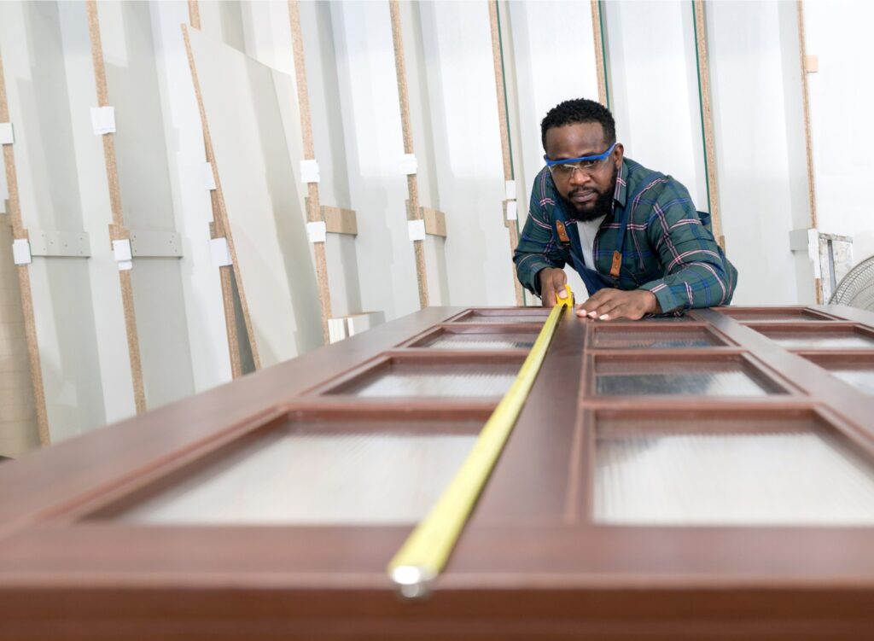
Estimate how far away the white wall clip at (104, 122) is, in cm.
338.7
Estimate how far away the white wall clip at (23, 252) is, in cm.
345.3
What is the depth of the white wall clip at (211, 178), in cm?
377.3
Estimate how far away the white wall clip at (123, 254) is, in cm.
345.1
